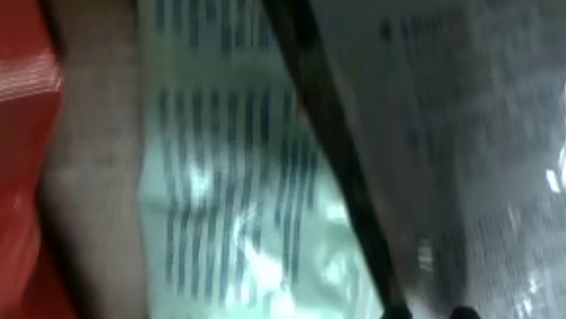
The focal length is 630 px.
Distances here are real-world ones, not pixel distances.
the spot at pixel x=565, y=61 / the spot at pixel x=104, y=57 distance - 7.6 cm
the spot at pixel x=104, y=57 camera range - 11.4 cm
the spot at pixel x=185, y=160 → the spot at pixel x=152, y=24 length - 2.2 cm
